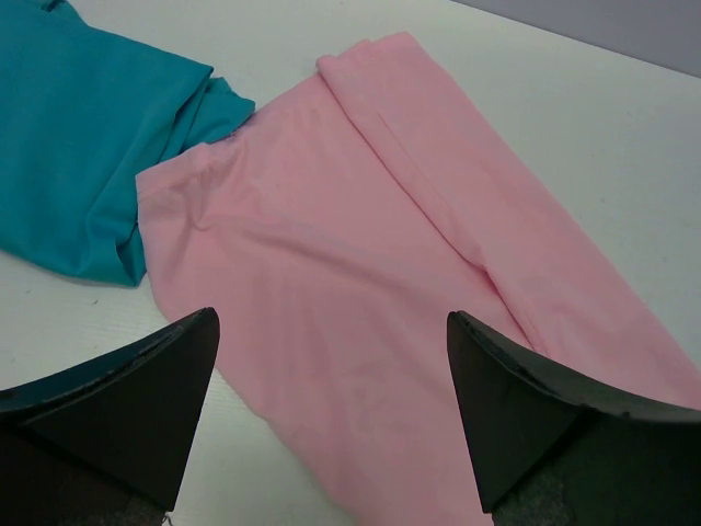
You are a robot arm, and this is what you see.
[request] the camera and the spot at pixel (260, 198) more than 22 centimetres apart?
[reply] Yes.
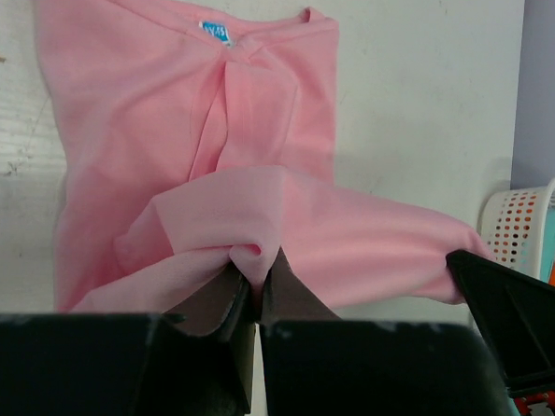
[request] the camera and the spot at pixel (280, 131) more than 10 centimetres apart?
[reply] Yes.
